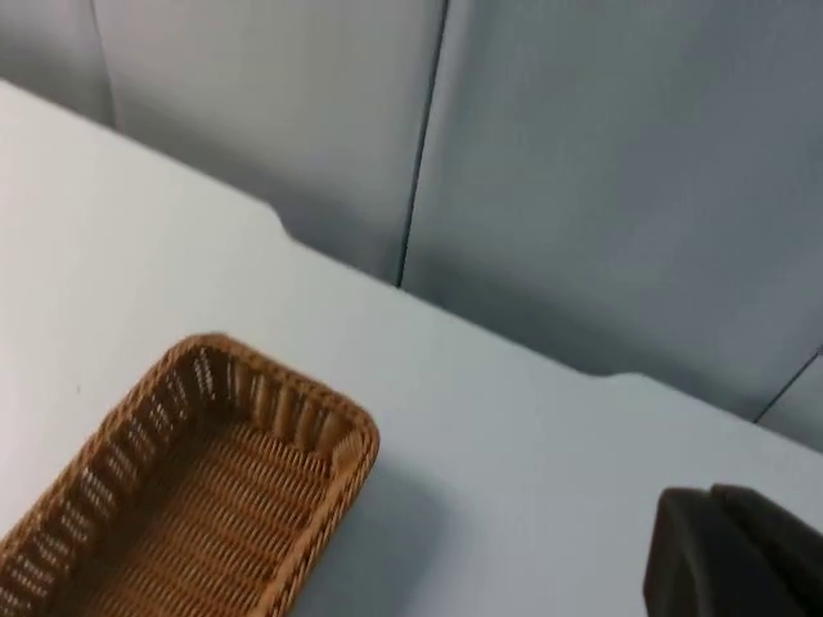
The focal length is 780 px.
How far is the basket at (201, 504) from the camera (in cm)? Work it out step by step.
True size ≈ 19.5 cm
Edge pixels: (80, 451), (302, 583)
Size in the image = √((302 - 80)² + (583 - 451)²) = 258 px
Depth = focal length × true size / size in the image = 780 × 19.5 / 258 = 59.0 cm
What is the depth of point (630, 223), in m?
0.67
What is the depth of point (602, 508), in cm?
69.2
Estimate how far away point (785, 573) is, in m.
0.10
